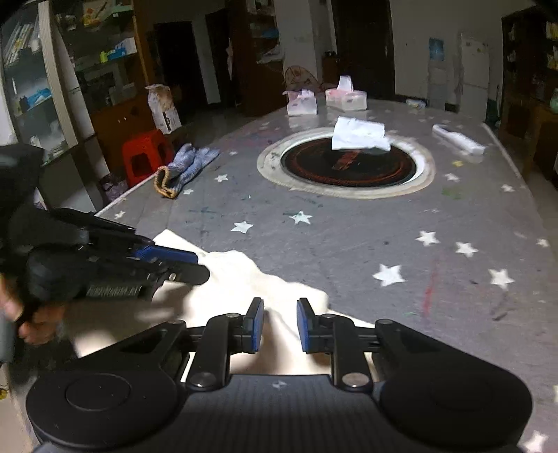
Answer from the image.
> For this image, is the round dark inset less than 20 cm away from the camera? True or false?
False.
> Distance of the star-patterned desk at pixel x=435, y=223 from the lens?
About 26.1 cm.
> Does the photo show a white folded cloth? True or false?
True.
> Distance of pixel x=369, y=59 relative to the blue striped garment at pixel x=184, y=167?
About 471.0 cm.
